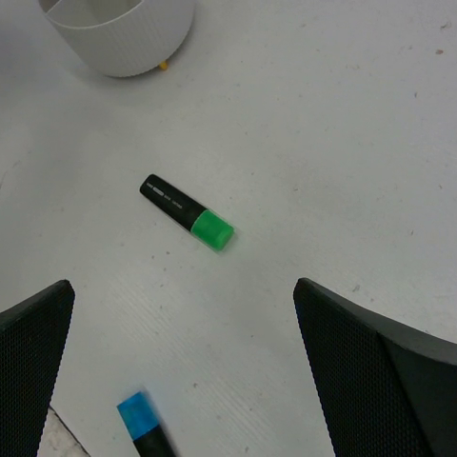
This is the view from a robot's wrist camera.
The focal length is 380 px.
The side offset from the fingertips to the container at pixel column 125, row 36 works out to 58mm left.
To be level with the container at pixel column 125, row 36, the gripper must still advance 285mm.
